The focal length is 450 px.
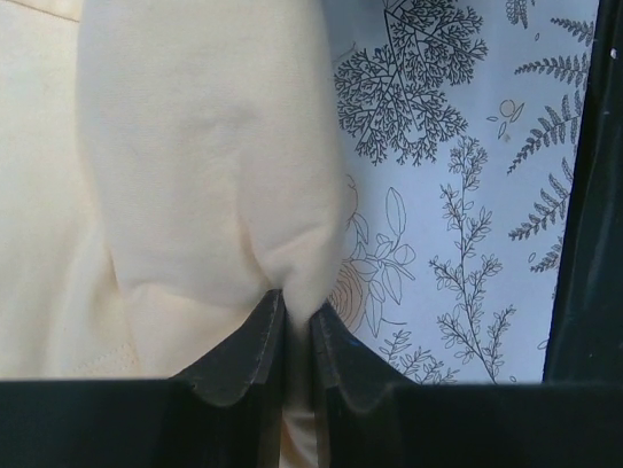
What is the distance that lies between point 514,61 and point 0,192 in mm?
210

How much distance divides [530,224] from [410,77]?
0.09m

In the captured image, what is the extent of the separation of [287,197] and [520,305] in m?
0.14

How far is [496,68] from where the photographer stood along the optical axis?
0.645 feet

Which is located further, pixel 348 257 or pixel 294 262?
pixel 348 257

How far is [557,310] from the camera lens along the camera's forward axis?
21.3 centimetres

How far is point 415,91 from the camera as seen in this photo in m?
0.19

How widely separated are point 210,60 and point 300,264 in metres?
0.06

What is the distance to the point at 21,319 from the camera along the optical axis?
6.14 inches

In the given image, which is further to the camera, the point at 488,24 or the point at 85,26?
the point at 488,24

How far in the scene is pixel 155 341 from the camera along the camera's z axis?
0.515 feet

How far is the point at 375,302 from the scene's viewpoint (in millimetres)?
194

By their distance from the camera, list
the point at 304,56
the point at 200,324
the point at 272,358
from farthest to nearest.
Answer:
the point at 200,324
the point at 304,56
the point at 272,358

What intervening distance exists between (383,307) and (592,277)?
0.11 meters

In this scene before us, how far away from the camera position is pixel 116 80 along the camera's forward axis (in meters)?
0.13

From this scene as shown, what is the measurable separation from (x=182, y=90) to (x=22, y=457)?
0.11 meters

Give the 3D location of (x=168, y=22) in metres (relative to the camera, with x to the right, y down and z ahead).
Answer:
(-0.037, -0.055, 0.117)

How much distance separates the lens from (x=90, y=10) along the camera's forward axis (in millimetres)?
124

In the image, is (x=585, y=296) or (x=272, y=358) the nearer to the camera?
(x=272, y=358)

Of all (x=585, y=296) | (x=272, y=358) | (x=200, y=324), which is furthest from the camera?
(x=585, y=296)

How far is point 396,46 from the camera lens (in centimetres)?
18.7

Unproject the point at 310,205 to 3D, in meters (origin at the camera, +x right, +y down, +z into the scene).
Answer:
(0.000, -0.007, 0.121)

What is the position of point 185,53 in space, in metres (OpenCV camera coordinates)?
(-0.033, -0.047, 0.118)
